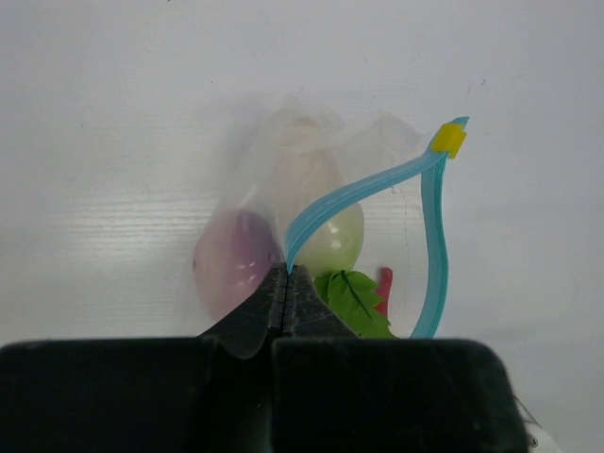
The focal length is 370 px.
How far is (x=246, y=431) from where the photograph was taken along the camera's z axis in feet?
0.196

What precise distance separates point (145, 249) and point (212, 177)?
0.079 m

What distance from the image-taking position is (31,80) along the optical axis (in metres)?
0.280

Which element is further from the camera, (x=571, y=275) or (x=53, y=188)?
(x=571, y=275)

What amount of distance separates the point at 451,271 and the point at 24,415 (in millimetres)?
357

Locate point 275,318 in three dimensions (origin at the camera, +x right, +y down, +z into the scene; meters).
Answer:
(-0.007, 0.021, 0.091)

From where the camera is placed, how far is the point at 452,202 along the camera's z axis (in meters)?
0.347

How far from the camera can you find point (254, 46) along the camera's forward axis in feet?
1.026

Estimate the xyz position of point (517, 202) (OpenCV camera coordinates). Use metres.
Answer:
(0.210, -0.029, 0.361)

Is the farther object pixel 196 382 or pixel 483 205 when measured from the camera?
pixel 483 205

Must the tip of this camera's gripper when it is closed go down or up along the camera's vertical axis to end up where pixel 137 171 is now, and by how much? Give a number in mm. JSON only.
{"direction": "up", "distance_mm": 65}

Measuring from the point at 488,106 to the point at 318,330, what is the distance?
13.97 inches

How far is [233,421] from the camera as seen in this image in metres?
0.052

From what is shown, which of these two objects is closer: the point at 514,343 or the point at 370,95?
the point at 370,95

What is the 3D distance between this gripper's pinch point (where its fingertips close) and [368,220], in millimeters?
194

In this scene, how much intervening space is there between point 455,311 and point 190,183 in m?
0.267

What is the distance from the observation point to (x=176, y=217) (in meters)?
0.301

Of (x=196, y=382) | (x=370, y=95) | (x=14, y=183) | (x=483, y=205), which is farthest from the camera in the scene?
(x=483, y=205)

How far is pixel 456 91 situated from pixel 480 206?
11.2 cm

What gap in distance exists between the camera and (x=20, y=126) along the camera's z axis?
0.914ft

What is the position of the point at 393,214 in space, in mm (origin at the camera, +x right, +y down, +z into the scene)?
(80, -16, 336)

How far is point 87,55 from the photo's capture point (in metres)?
0.288

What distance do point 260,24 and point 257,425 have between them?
328mm

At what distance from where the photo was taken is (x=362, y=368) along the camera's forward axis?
3.3cm

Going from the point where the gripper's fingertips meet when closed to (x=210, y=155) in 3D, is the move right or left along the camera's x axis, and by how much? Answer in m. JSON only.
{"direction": "left", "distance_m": 0.072}

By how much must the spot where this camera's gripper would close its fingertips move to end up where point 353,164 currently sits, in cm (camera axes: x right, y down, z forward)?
(4.7, -7.3, 16.2)

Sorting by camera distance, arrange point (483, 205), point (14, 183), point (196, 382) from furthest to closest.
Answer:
point (483, 205) > point (14, 183) > point (196, 382)
